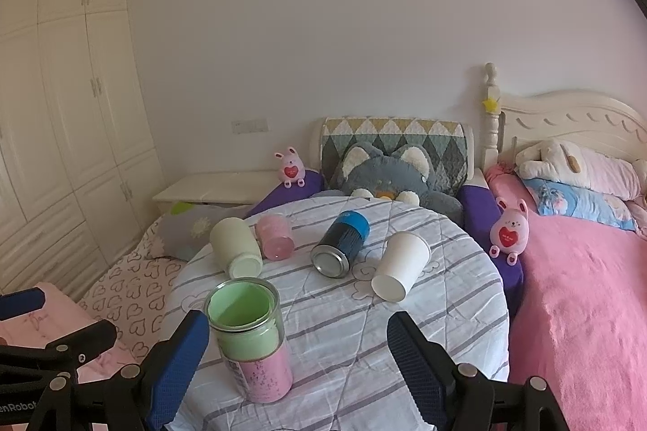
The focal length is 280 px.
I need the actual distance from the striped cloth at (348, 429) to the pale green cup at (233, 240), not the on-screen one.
Around 33.2 cm.
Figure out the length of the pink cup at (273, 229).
Around 8.6 cm.
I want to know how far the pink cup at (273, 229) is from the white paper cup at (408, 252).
Around 23.2 cm.
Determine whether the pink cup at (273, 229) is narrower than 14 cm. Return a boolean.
True
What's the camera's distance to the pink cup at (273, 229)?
Around 48.5 cm.
